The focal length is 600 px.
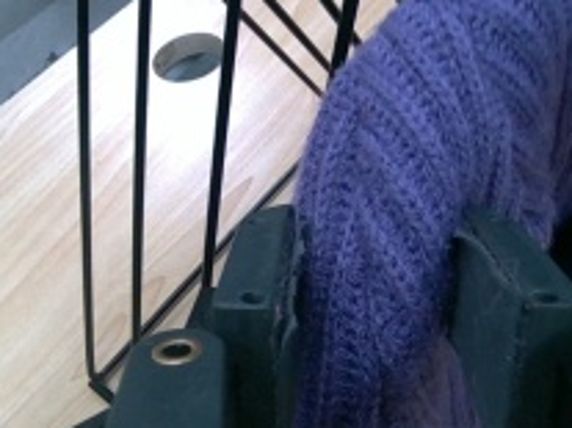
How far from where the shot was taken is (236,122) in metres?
0.355

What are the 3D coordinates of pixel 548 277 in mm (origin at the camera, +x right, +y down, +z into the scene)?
(34, 8, 76)

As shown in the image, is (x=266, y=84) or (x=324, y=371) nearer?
(x=324, y=371)

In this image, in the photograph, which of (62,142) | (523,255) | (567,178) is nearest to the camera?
(523,255)

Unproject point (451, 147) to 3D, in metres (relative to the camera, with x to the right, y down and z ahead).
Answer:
(0.025, -0.010, 0.091)

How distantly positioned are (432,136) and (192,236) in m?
0.233

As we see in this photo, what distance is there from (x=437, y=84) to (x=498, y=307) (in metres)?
0.035

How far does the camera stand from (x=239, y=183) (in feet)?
1.073

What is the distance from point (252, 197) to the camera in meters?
0.320

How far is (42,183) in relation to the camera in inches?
13.81

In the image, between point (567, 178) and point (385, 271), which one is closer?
point (385, 271)

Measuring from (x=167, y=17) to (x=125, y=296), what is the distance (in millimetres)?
224

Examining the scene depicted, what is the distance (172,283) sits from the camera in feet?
0.970

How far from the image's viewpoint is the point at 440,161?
0.091 m

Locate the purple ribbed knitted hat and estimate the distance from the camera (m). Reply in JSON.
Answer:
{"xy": [479, 153], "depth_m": 0.094}

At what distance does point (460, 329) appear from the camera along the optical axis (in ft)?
0.303

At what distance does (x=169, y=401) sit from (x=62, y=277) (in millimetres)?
268

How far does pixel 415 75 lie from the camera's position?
91mm
